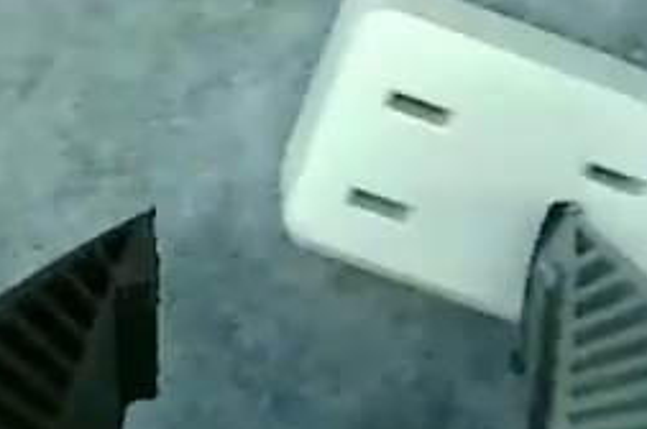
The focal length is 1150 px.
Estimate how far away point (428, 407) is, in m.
0.149
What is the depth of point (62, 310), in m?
0.113
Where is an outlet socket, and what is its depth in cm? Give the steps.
Pixel: (522, 157)
Edge pixels: (501, 316), (598, 53)
Size in the image = sqrt((598 - 501)^2 + (316 - 53)^2) = 280 px
True size ≈ 3.3 cm
Depth = focal length * true size / size in the image = 1150 * 3.3 / 280 = 13.6 cm
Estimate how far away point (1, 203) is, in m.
0.145
